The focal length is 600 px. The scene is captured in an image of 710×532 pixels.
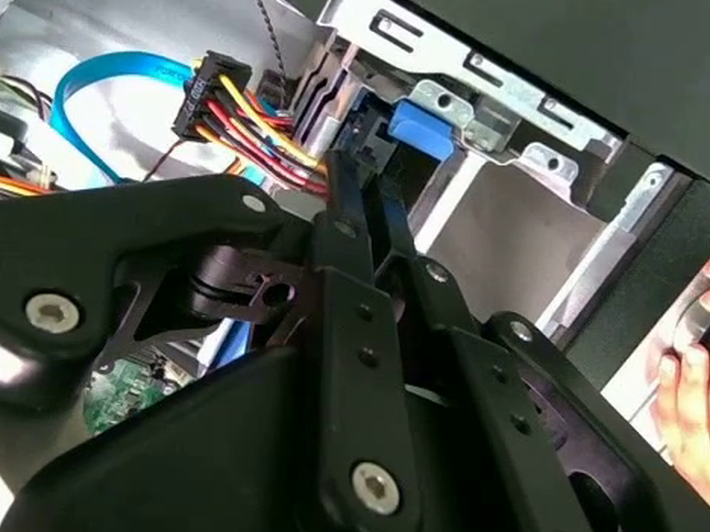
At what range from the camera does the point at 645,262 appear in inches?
6.49

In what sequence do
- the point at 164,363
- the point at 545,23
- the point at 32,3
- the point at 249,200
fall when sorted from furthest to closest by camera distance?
1. the point at 164,363
2. the point at 32,3
3. the point at 545,23
4. the point at 249,200

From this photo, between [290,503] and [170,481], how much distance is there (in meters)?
0.01

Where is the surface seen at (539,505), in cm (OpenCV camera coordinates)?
(2.1, 2.8, 7.2)

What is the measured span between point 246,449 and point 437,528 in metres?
0.03

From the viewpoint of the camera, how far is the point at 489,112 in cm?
16.2

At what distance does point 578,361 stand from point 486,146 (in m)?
0.07

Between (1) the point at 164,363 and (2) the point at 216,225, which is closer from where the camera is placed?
(2) the point at 216,225

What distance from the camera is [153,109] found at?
0.971ft

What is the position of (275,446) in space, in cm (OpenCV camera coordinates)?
(-1.0, 2.2, 7.4)

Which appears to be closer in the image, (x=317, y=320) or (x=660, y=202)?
(x=317, y=320)

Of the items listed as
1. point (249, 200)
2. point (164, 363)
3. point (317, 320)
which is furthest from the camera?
point (164, 363)

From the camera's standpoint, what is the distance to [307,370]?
8.4 cm

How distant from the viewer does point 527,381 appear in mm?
114

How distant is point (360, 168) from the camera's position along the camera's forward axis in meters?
0.16

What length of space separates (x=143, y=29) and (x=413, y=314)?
0.23 m

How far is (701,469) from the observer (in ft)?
1.37

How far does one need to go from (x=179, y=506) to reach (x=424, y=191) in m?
0.12

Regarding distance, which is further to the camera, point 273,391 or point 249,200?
point 249,200

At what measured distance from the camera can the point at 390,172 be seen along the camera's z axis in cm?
16.8

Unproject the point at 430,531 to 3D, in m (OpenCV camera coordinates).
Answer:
(0.009, 0.031, 0.073)

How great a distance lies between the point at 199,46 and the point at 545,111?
19.7 centimetres

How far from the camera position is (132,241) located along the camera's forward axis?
0.09 metres
